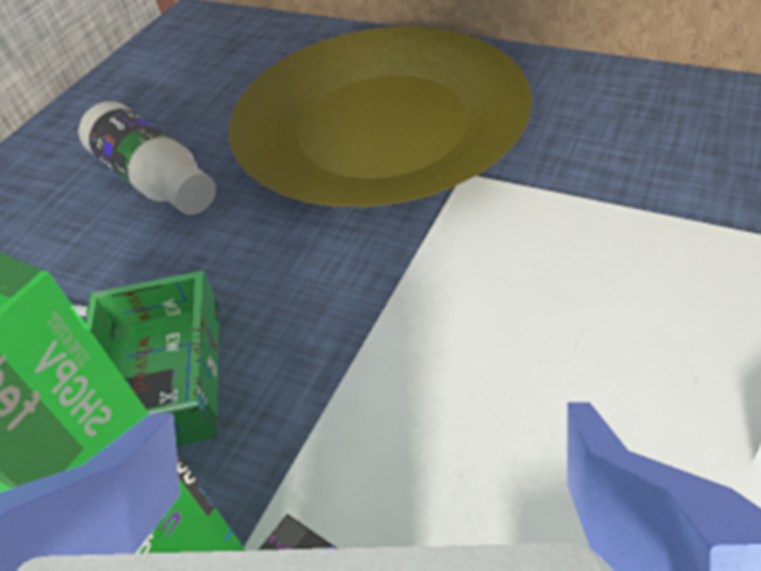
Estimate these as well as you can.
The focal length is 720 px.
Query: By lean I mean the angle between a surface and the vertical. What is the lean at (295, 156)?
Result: 71 degrees
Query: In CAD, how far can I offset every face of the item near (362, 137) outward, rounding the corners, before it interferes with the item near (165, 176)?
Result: 0.02 m
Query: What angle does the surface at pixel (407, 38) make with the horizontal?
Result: 21 degrees
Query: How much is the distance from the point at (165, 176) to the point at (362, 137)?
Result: 0.14 m
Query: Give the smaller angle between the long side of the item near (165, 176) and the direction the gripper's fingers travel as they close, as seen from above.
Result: 44 degrees
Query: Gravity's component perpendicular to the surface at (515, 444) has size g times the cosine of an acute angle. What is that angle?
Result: 0 degrees
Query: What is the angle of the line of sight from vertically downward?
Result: 42 degrees
